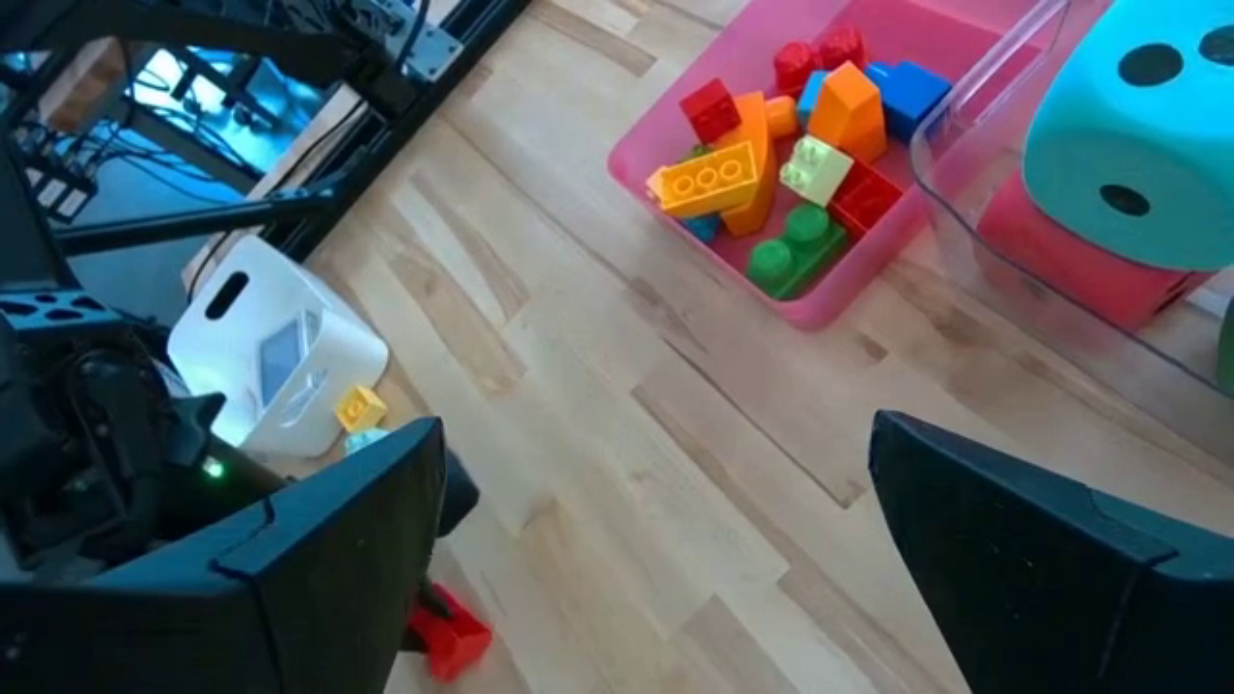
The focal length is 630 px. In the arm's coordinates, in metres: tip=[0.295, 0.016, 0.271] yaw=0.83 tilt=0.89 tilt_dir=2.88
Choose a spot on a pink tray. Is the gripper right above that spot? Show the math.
Pink tray: at (839, 290)
Spot straight below the gripper: (897, 558)
Offset right in the picture ≈ -0.004 m
Offset up in the picture ≈ 0.150 m
Picture right, in the arm's axes = (cos(yaw), sin(yaw)) = (cos(0.83), sin(0.83)) = (0.675, 0.738)
Picture up, in the arm's axes = (-sin(yaw), cos(yaw)) = (-0.738, 0.675)
Move = offset right × picture right + offset up × picture up = -0.004 × (0.675, 0.738) + 0.150 × (-0.738, 0.675) = (-0.113, 0.098) m
Target = tip + move = (0.295, 0.016) + (-0.113, 0.098) = (0.182, 0.114) m
Distance to move = √((-0.113)² + 0.098²) = 0.150 m
Lined up (within 0.02 m)? 0.150 ≥ 0.02, so no
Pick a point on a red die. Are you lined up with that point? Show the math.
Red die: at (1071, 261)
Spot straight below the gripper: (897, 558)
Offset right in the picture ≈ 0.101 m
Offset up in the picture ≈ 0.118 m
Picture right, in the arm's axes = (cos(yaw), sin(yaw)) = (cos(0.83), sin(0.83)) = (0.675, 0.738)
Picture up, in the arm's axes = (-sin(yaw), cos(yaw)) = (-0.738, 0.675)
Move = offset right × picture right + offset up × picture up = 0.101 × (0.675, 0.738) + 0.118 × (-0.738, 0.675) = (-0.019, 0.154) m
Target = tip + move = (0.295, 0.016) + (-0.019, 0.154) = (0.276, 0.170) m
Distance to move = √((-0.019)² + 0.154²) = 0.155 m
Lined up (within 0.02 m)? 0.155 ≥ 0.02, so no
